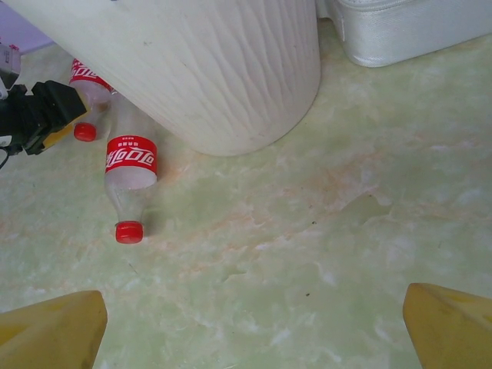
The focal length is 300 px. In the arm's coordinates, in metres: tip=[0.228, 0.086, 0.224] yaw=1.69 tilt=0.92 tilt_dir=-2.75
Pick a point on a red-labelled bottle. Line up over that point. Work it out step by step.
Red-labelled bottle: pixel (131, 177)
Going straight down, the gripper lands at: (334, 315)
Gap right in the picture ≈ -0.208 m
Gap up in the picture ≈ 0.157 m
Picture right, in the arm's axes = (cos(yaw), sin(yaw)) = (cos(1.69), sin(1.69)) = (-0.119, 0.993)
Picture up, in the arm's axes = (-sin(yaw), cos(yaw)) = (-0.993, -0.119)
Move = gap right × picture right + gap up × picture up = -0.208 × (-0.119, 0.993) + 0.157 × (-0.993, -0.119) = (-0.131, -0.225) m
Goal = tip + move = (0.228, 0.086) + (-0.131, -0.225) = (0.097, -0.139) m
Distance to move = √((-0.131)² + (-0.225)²) = 0.260 m
Lined up already (within 0.02 m)? 0.260 ≥ 0.02, so no
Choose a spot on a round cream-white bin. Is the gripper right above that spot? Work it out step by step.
Round cream-white bin: pixel (224, 71)
Going straight down, the gripper lands at: (334, 315)
Gap right in the picture ≈ -0.046 m
Gap up in the picture ≈ 0.183 m
Picture right, in the arm's axes = (cos(yaw), sin(yaw)) = (cos(1.69), sin(1.69)) = (-0.119, 0.993)
Picture up, in the arm's axes = (-sin(yaw), cos(yaw)) = (-0.993, -0.119)
Move = gap right × picture right + gap up × picture up = -0.046 × (-0.119, 0.993) + 0.183 × (-0.993, -0.119) = (-0.176, -0.067) m
Goal = tip + move = (0.228, 0.086) + (-0.176, -0.067) = (0.052, 0.019) m
Distance to move = √((-0.176)² + (-0.067)²) = 0.188 m
Lined up (within 0.02 m)? 0.188 ≥ 0.02, so no
